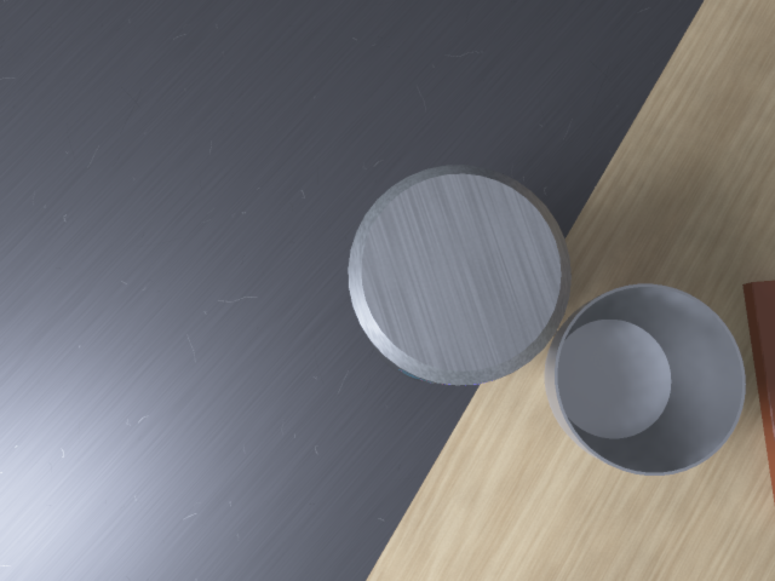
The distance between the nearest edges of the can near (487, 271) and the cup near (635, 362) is 1.5 cm.
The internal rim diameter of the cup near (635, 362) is 7.0 cm.
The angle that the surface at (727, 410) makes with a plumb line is 2 degrees.
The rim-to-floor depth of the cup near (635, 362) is 4.6 cm.
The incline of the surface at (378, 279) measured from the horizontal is 0 degrees.
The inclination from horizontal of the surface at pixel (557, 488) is 0 degrees.
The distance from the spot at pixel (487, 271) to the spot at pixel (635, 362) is 14.2 cm.
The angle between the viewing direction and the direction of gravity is 7 degrees.
